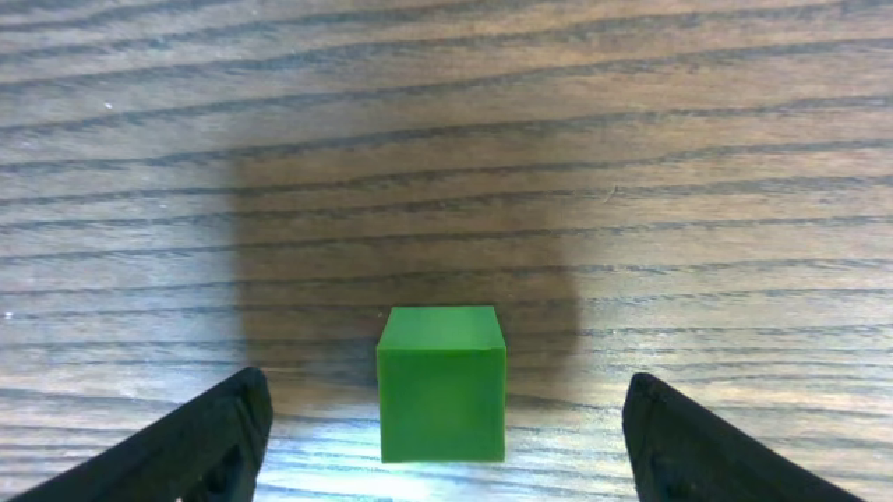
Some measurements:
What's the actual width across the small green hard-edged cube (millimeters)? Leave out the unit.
26
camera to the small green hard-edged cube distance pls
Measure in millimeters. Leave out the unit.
96
